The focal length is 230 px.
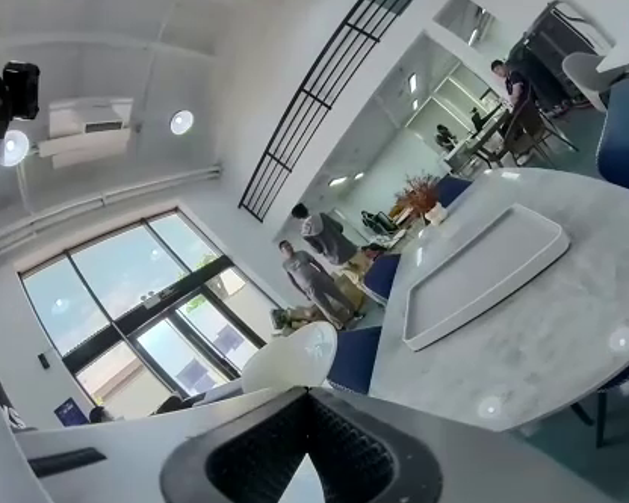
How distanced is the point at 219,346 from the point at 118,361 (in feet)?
5.01

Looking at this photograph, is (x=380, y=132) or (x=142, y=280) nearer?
(x=142, y=280)

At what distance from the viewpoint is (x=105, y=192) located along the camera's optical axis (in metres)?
3.11

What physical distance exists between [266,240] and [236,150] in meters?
2.13

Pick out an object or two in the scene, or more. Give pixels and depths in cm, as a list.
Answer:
- plate [294, 355]: 20.2 cm

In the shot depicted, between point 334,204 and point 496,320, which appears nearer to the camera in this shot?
point 496,320

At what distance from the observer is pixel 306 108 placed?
12.932ft

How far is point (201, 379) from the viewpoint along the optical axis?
2.80 meters

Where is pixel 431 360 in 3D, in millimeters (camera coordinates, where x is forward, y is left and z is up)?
(373, -222, -199)

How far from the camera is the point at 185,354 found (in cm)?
291.6

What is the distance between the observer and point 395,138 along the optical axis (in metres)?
5.34

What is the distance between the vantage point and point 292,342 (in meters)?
0.21

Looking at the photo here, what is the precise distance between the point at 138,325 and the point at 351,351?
348.9cm

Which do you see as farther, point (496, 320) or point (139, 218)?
point (139, 218)

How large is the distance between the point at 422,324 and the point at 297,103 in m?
4.58

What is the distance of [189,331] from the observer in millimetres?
3153

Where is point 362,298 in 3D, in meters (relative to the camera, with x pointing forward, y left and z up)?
(3.683, -0.792, -0.766)

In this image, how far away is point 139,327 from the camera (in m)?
2.74
